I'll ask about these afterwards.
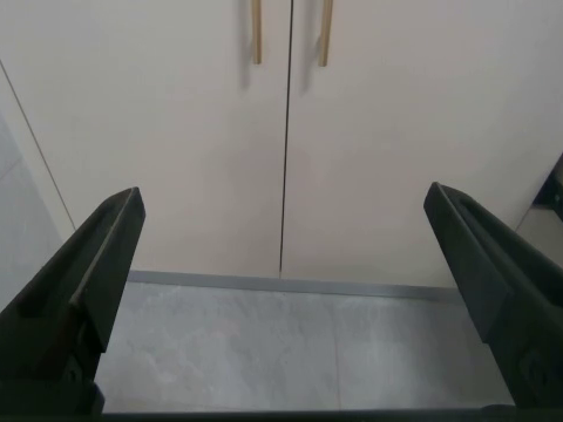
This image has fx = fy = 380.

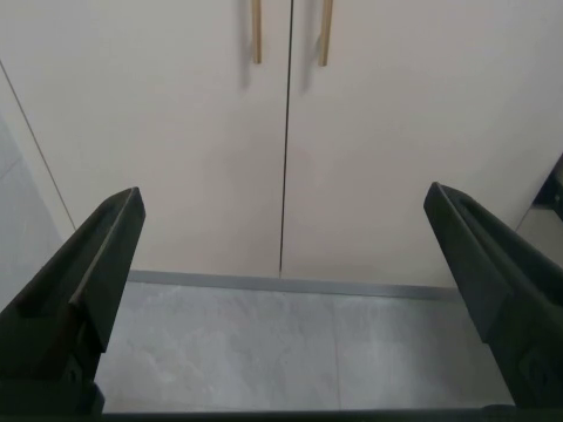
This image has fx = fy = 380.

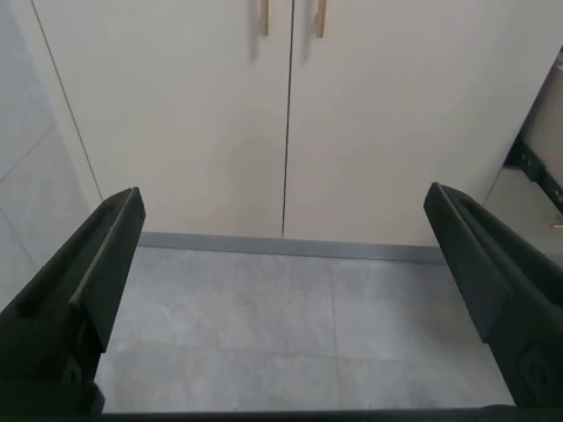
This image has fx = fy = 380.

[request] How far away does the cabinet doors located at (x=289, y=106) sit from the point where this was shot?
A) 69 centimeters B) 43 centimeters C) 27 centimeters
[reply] A
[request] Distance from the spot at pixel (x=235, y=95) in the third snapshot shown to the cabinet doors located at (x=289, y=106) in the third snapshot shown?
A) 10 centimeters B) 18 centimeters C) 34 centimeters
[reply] A
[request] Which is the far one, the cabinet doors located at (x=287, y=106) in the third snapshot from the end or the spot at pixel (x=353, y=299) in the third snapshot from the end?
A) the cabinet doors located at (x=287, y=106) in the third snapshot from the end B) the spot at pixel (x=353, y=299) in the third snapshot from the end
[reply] B
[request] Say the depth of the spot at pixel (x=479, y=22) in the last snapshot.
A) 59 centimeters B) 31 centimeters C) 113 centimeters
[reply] A
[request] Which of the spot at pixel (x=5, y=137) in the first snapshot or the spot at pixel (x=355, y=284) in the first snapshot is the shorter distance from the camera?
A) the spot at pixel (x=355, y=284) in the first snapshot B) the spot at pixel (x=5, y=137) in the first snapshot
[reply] B
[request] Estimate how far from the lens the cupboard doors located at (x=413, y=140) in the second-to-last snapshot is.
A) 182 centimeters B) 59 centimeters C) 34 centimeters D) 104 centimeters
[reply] B
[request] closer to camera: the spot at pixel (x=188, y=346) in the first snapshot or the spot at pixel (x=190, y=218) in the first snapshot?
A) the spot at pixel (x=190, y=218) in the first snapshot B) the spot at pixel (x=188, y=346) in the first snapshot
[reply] A
